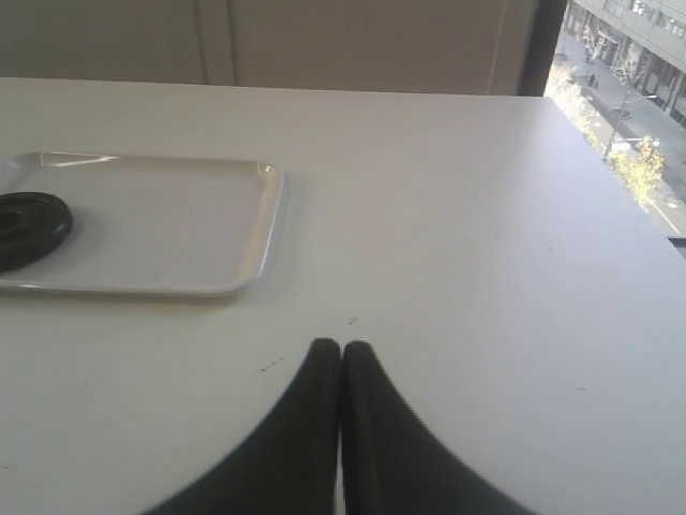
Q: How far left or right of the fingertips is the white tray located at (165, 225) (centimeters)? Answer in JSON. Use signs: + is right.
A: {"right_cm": -14.5}
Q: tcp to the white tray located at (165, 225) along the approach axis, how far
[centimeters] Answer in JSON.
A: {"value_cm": 32.3}
